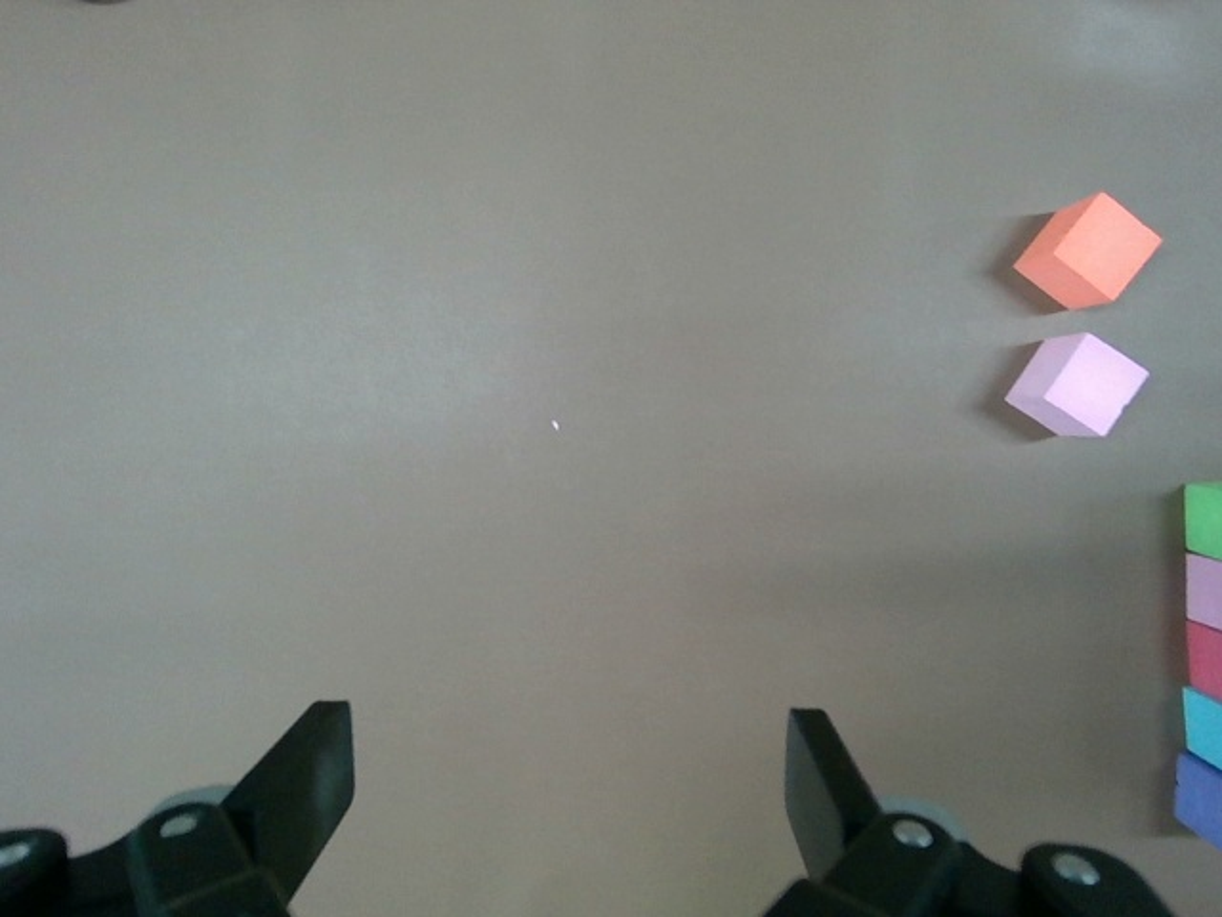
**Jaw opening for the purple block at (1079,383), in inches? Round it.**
My estimate is 3 in.

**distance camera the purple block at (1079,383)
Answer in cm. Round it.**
It's about 57 cm away.

